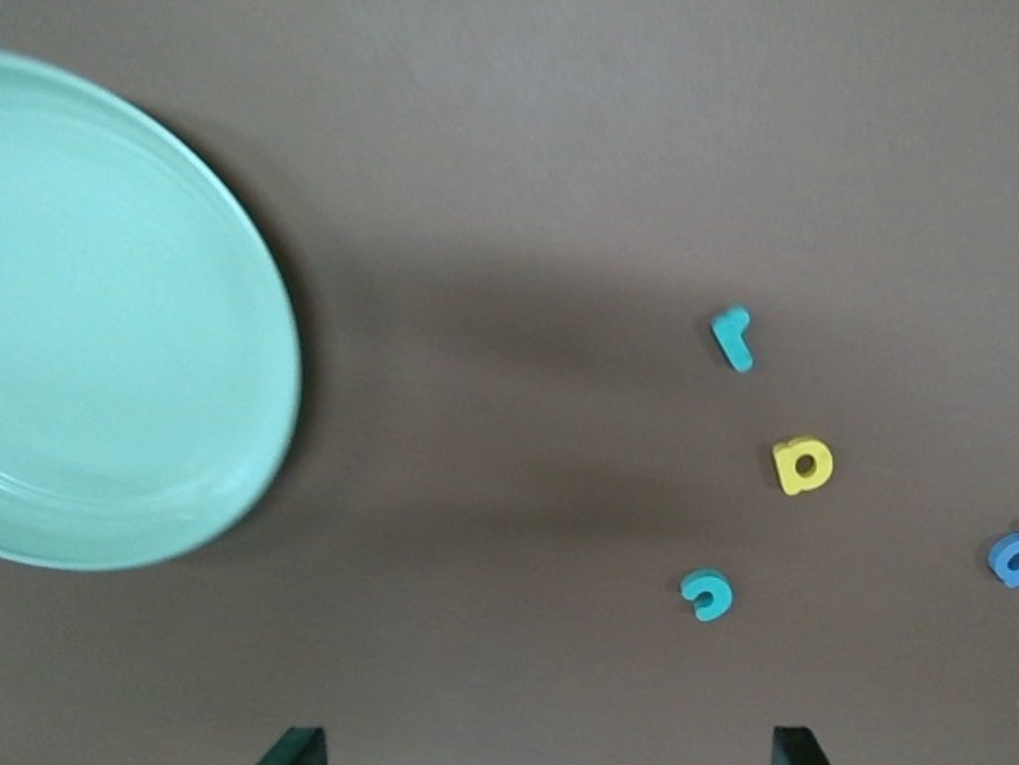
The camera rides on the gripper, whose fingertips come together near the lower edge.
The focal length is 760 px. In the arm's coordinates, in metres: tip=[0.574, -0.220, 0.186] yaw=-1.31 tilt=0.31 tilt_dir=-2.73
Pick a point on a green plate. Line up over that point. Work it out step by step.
Green plate: pixel (137, 343)
Spot straight below the gripper: (552, 433)
Offset right in the picture ≈ -0.169 m
Offset up in the picture ≈ 0.049 m
Picture right, in the arm's axes = (cos(yaw), sin(yaw)) = (cos(-1.31), sin(-1.31)) = (0.258, -0.966)
Picture up, in the arm's axes = (-sin(yaw), cos(yaw)) = (0.966, 0.258)
Move = offset right × picture right + offset up × picture up = -0.169 × (0.258, -0.966) + 0.049 × (0.966, 0.258) = (0.004, 0.176) m
Goal = tip + move = (0.574, -0.220) + (0.004, 0.176) = (0.578, -0.044) m
Distance to move = √(0.004² + 0.176²) = 0.176 m
Lined up already (within 0.02 m)? 0.176 ≥ 0.02, so no
